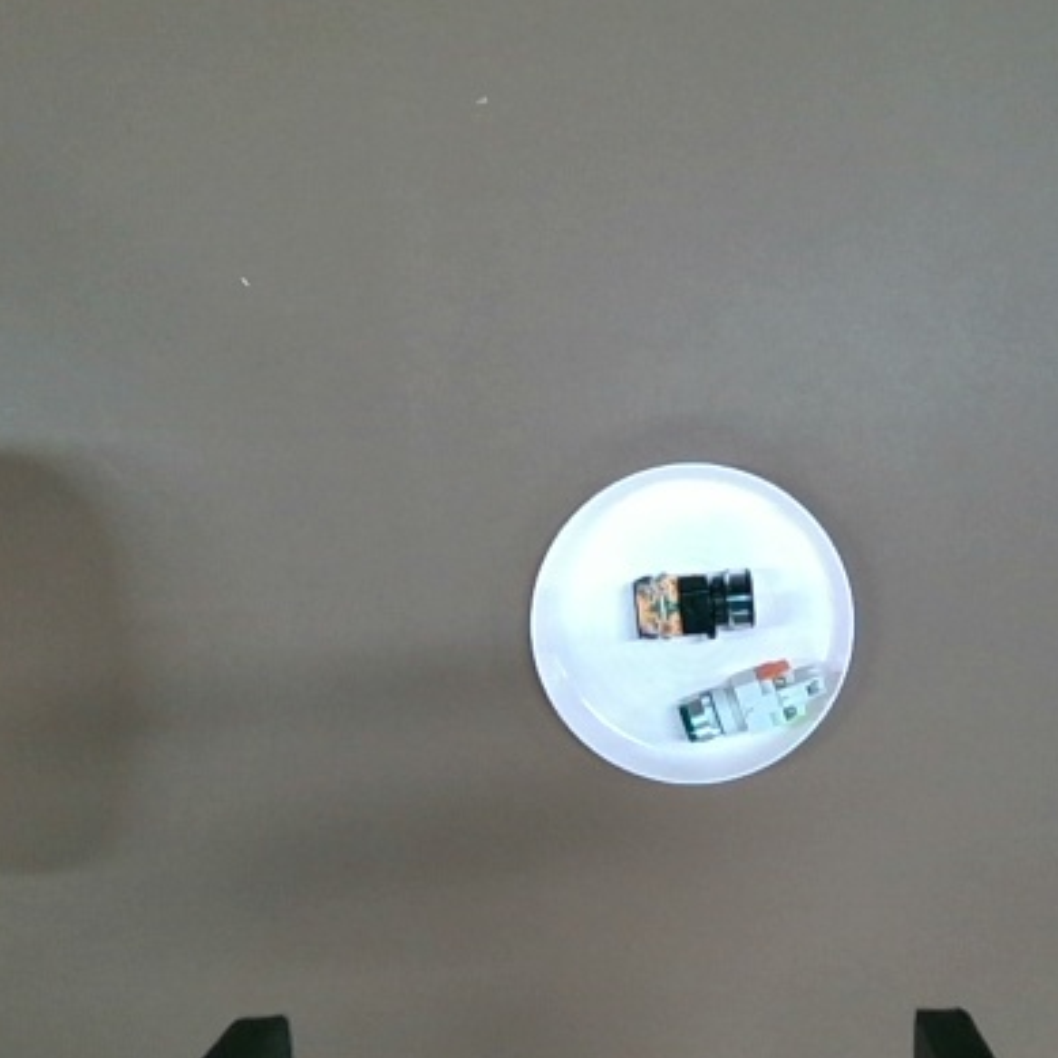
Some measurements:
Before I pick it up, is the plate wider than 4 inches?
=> Yep
